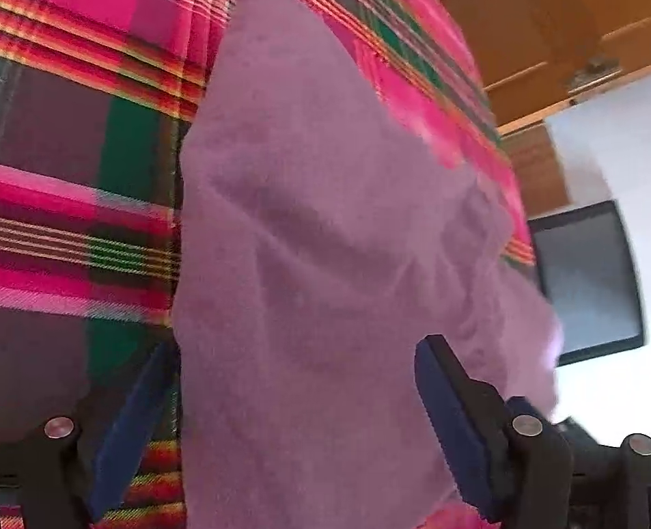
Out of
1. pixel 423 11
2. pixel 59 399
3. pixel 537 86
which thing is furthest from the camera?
pixel 537 86

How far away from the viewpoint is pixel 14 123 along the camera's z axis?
0.280 feet

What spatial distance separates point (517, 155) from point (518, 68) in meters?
0.307

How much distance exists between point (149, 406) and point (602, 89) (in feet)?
3.849

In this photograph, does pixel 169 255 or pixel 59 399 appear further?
pixel 169 255

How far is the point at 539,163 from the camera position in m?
1.176

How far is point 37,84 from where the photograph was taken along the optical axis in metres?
0.091

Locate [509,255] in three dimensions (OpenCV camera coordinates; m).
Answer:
(0.183, -0.006, 0.392)

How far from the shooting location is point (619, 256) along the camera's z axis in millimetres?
960

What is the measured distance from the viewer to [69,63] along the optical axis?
10.0 cm

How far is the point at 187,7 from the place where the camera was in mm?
143

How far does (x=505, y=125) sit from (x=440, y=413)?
1.098m

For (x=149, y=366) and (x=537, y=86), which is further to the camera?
(x=537, y=86)

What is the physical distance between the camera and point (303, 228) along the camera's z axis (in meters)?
0.138

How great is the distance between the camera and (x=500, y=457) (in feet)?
0.217

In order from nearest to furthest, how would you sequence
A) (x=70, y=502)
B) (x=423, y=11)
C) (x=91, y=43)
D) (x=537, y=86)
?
(x=70, y=502)
(x=91, y=43)
(x=423, y=11)
(x=537, y=86)

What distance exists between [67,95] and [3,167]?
0.031 meters

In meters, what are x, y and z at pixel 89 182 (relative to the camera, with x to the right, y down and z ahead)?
(-0.065, -0.022, 0.102)

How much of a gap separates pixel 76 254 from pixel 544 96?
113.9 centimetres

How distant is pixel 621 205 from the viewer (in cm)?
100.9

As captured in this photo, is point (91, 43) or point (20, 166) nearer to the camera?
point (20, 166)

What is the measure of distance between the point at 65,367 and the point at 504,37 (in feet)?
4.414

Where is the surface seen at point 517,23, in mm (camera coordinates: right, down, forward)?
(597, -713, 1032)
